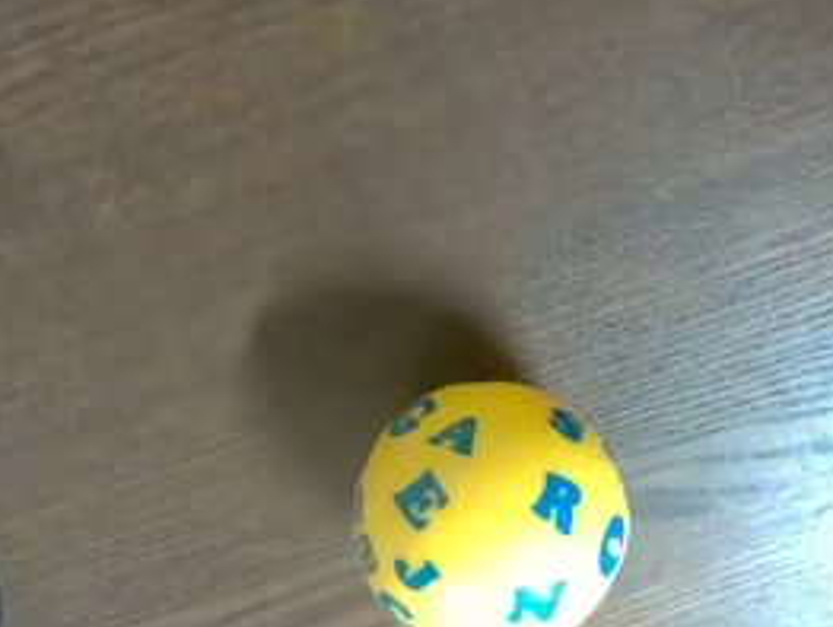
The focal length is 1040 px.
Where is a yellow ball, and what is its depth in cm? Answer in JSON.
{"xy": [491, 510], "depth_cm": 22.7}
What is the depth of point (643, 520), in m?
0.297
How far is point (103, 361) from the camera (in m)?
0.274
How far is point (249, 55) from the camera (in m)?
0.266
